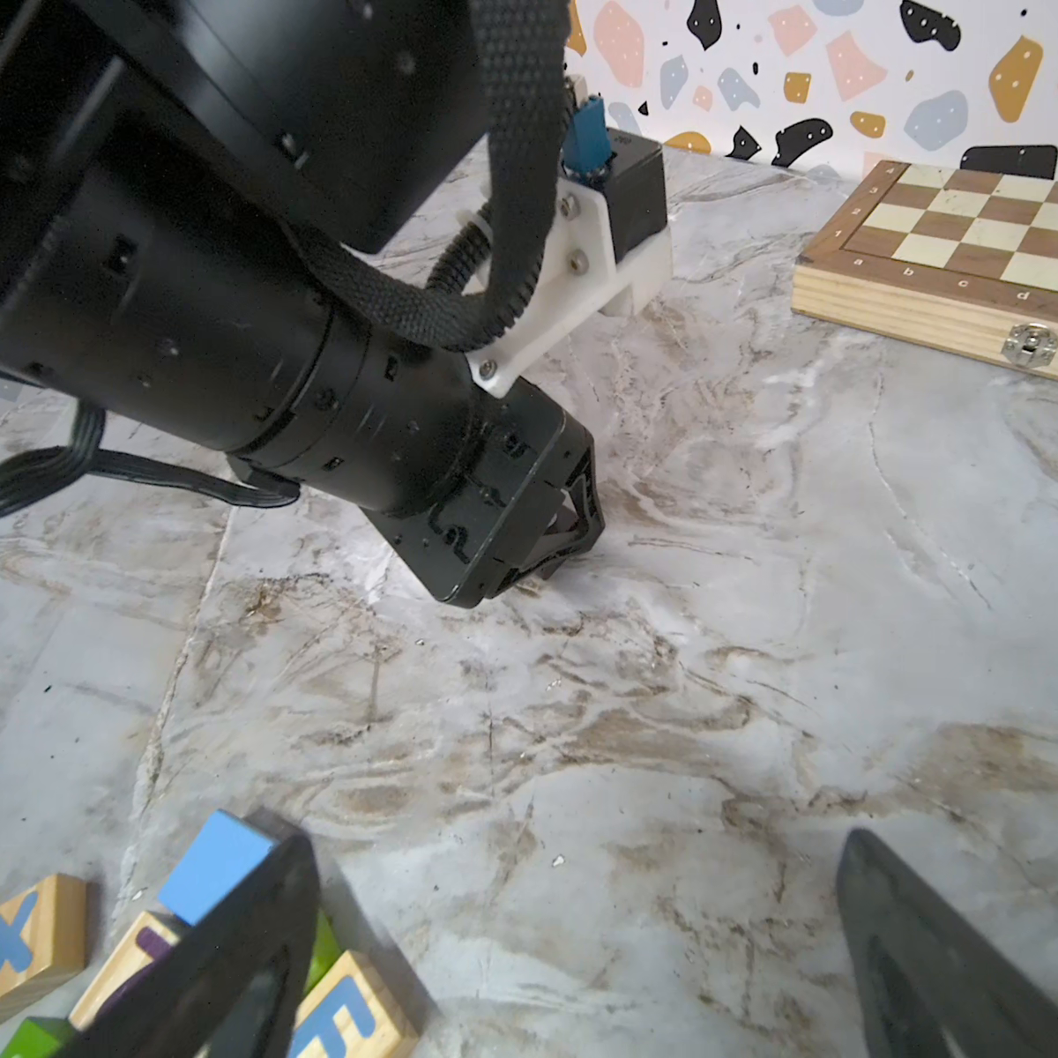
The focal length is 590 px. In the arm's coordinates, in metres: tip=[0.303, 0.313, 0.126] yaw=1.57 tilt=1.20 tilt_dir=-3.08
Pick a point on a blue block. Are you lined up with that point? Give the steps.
Blue block: pixel (217, 865)
Spot straight below the gripper: (644, 972)
Offset right in the image ~ -0.141 m
Offset up in the image ~ 0.027 m
Image right, in the arm's axes = (cos(yaw), sin(yaw)) = (cos(1.57), sin(1.57)) = (0.001, 1.000)
Image up, in the arm's axes = (-sin(yaw), cos(yaw)) = (-1.000, 0.001)
Move = offset right * image right + offset up * image up = -0.141 * (0.001, 1.000) + 0.027 * (-1.000, 0.001) = (-0.027, -0.141) m
Goal = tip + move = (0.303, 0.313) + (-0.027, -0.141) = (0.276, 0.172) m
Length of the move = sqrt((-0.027)**2 + (-0.141)**2) = 0.144 m
Lined up (within 0.02 m)? 0.144 >= 0.02, so no
